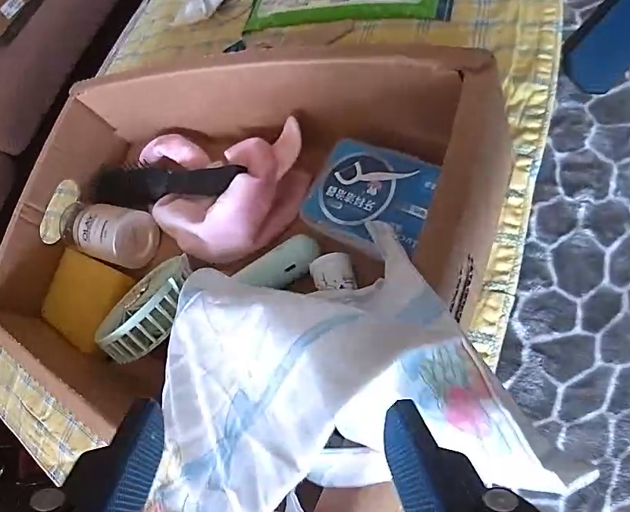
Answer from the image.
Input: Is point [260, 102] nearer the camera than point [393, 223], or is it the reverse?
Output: point [393, 223]
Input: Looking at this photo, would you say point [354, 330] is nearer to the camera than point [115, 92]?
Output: Yes
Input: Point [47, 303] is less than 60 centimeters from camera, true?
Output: Yes
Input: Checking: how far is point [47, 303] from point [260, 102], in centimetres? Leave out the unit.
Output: 26.8
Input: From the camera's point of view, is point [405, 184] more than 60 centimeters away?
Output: No
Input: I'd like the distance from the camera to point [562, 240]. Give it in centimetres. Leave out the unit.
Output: 23.7
